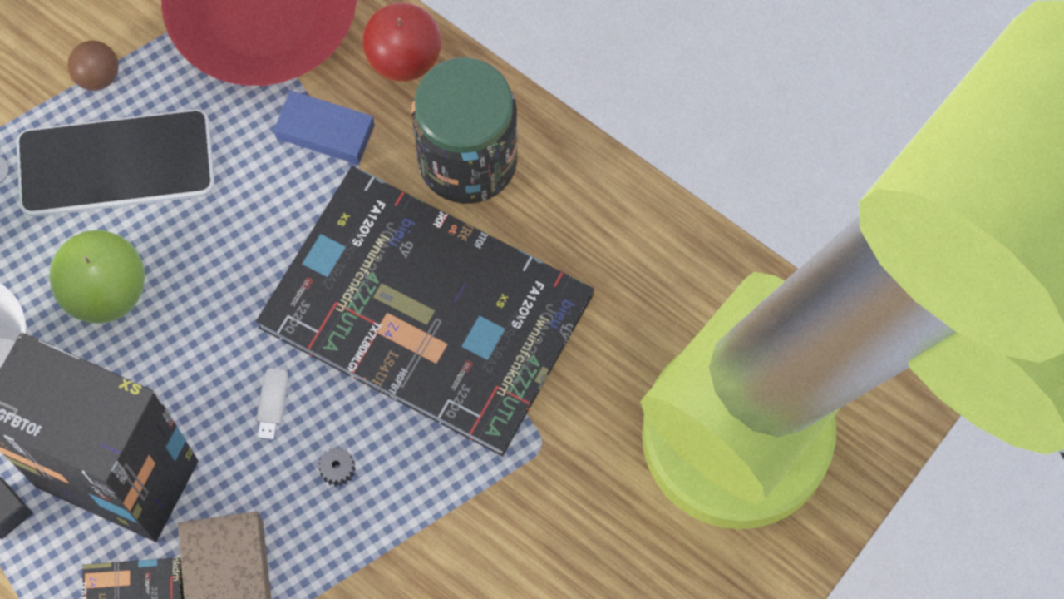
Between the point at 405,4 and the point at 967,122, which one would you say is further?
the point at 405,4

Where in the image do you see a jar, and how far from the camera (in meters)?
(465, 130), 1.444 meters

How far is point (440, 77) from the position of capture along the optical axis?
57.42 inches

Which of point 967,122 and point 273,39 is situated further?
point 273,39

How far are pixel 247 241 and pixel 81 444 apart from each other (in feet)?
0.952

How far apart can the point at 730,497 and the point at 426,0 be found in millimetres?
1118

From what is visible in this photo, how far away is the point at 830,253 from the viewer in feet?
3.431

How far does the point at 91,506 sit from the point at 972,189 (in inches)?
32.16

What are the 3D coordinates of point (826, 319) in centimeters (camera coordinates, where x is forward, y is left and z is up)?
(105.7, -15.8, -1.1)

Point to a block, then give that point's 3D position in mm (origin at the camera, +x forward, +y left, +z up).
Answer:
(324, 127), at (1545, 162, 134)

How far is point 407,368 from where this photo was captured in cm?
148.2

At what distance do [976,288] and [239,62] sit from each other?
0.861m

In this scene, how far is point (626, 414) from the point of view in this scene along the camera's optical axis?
1488 mm

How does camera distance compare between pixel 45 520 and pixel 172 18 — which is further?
pixel 172 18

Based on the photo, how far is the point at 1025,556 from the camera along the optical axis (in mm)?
2167

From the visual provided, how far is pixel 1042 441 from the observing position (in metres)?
1.018

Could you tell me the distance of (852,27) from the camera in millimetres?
2379

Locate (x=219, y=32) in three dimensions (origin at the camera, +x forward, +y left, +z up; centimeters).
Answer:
(158.9, 25.1, 21.5)

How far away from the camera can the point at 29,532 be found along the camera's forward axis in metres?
1.458
